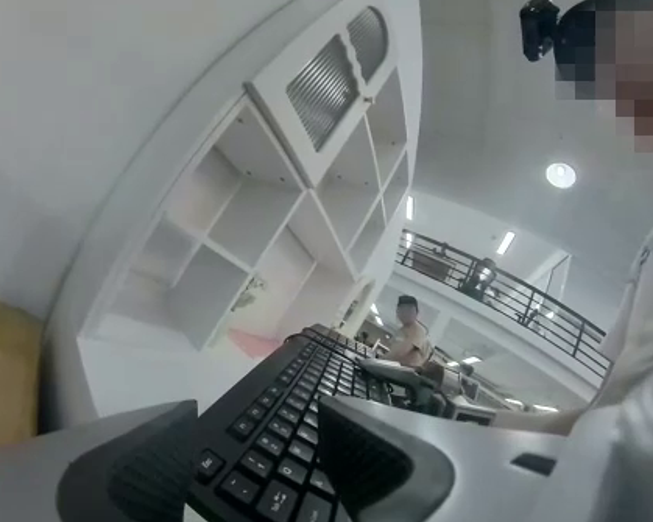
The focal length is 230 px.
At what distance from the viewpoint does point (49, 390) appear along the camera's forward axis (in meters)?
0.187

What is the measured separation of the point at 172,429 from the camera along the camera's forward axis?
0.053m

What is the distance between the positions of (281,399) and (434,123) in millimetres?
5723

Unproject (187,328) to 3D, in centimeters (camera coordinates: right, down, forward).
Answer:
(-34.4, 16.8, 50.7)

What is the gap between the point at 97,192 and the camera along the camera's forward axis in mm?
348

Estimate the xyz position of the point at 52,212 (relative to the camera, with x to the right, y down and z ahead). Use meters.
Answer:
(-0.534, -0.122, 0.271)

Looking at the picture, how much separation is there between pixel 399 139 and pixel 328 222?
658 mm

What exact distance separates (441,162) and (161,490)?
5.801 m

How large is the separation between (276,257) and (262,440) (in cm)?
88.7

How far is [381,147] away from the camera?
109.6 cm

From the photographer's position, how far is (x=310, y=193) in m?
0.607

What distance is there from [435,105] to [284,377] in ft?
18.209

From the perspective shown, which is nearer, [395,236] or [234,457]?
[234,457]

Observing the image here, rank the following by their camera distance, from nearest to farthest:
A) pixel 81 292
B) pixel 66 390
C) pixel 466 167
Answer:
1. pixel 66 390
2. pixel 81 292
3. pixel 466 167

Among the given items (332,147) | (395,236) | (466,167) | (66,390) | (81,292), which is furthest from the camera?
(466,167)

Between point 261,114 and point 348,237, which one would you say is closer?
point 261,114

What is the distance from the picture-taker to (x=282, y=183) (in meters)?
0.587

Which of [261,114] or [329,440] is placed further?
[261,114]

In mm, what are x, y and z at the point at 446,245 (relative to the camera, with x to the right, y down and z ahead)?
(2417, -337, 4781)

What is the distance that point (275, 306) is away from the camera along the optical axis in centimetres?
109.1

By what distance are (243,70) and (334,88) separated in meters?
0.230

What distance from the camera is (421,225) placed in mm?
5300

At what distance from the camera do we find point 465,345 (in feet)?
13.864
